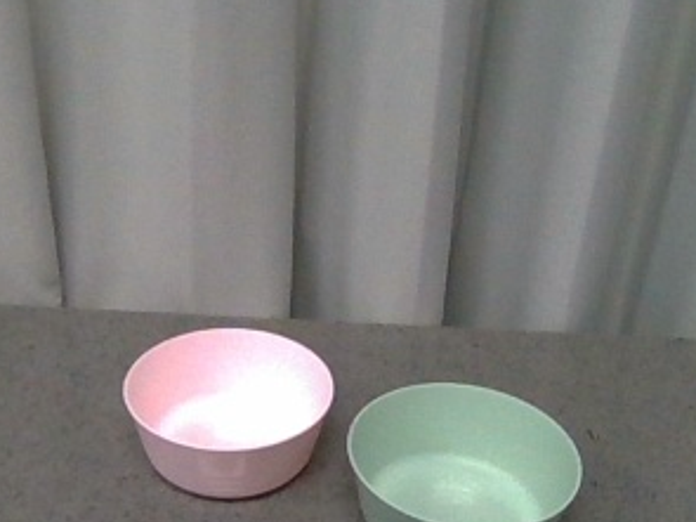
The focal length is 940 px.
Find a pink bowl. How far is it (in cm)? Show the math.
Pixel: (227, 405)
Opposite edges: (130, 413), (326, 413)
Size in pixels = 326 - 130 = 196 px
Actual size ≈ 11.3 cm
Depth = focal length × actual size / size in pixels = 940 × 11.3 / 196 = 54.2 cm
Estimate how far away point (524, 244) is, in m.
0.679
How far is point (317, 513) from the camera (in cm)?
51.0
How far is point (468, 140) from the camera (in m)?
0.637
